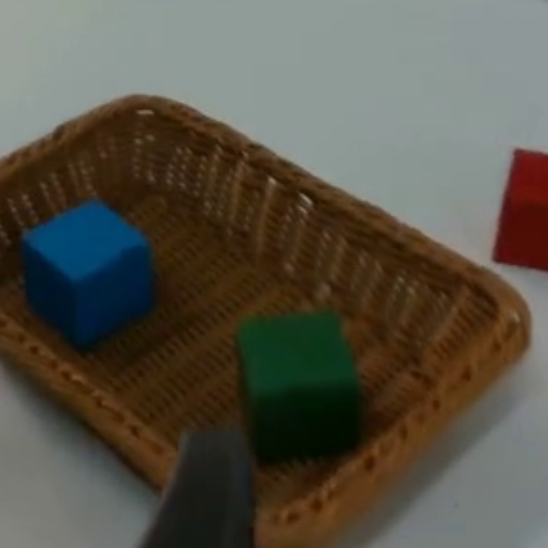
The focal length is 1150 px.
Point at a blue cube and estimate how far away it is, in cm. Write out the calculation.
Pixel: (88, 264)
Opposite edges: (55, 217), (120, 327)
Apparent size = sqrt((120 - 55)**2 + (327 - 217)**2) = 128 px
Real size ~ 6.8 cm
Distance from the camera = focal length * real size / apparent size = 1150 * 6.8 / 128 = 61.1 cm
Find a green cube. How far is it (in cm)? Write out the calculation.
Pixel: (302, 401)
Opposite edges: (293, 315), (308, 457)
Apparent size = sqrt((308 - 293)**2 + (457 - 315)**2) = 143 px
Real size ~ 6.6 cm
Distance from the camera = focal length * real size / apparent size = 1150 * 6.6 / 143 = 53.1 cm
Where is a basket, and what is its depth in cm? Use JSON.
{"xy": [251, 239], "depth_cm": 66.0}
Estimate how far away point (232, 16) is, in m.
0.895
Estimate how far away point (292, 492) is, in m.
0.536
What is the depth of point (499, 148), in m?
0.752
